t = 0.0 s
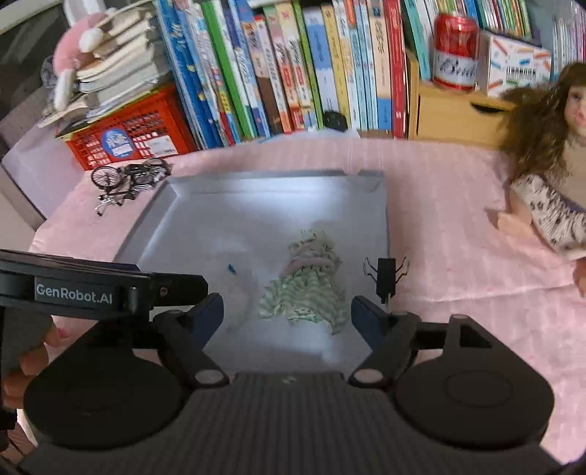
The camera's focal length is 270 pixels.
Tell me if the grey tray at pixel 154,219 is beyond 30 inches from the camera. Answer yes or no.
no
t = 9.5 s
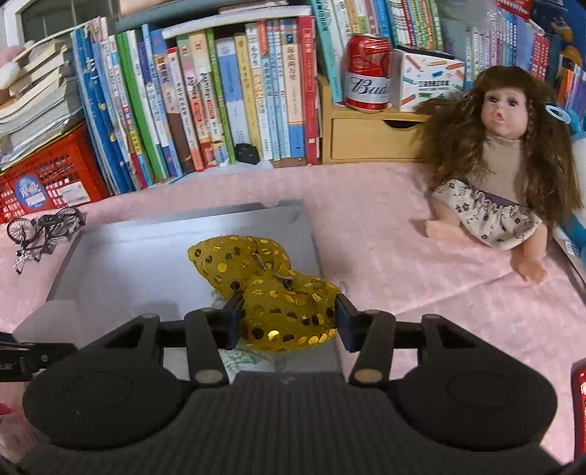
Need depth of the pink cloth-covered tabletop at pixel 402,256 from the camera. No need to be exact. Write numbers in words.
eleven inches
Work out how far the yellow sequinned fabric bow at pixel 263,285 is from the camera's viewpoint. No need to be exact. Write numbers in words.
five inches
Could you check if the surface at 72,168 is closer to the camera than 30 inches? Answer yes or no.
yes
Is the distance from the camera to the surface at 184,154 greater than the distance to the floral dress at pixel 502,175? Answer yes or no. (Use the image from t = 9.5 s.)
yes
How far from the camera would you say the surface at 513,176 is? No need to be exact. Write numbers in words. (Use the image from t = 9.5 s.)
ten inches
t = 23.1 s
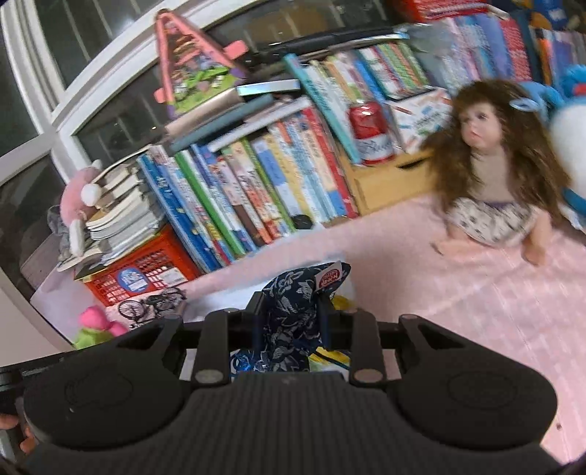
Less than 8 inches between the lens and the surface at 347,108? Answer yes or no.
no
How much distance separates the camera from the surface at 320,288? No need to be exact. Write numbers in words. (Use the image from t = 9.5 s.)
six inches
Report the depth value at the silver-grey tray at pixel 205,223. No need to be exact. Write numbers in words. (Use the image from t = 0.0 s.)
thirteen inches
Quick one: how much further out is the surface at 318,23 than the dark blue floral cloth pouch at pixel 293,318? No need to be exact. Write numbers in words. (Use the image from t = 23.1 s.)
seventeen inches
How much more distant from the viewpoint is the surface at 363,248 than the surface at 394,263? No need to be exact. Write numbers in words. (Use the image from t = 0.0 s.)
two inches
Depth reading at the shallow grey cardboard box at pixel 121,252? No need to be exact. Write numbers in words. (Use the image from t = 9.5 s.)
twelve inches
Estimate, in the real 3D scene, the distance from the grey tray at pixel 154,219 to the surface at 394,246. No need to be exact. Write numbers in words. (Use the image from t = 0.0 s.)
twelve inches
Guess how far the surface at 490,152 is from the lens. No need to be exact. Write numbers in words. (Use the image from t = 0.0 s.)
thirteen inches
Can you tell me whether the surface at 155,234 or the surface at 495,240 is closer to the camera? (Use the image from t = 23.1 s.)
the surface at 495,240
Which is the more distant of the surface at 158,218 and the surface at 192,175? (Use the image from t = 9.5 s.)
the surface at 192,175
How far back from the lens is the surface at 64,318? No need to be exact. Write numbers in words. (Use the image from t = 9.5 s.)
nine inches
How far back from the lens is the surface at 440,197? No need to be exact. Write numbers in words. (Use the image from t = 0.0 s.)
twelve inches
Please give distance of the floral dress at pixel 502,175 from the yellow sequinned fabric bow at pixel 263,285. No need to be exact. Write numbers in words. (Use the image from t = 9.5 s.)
twelve inches
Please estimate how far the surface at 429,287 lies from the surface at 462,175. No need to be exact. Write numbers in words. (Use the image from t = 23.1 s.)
seven inches
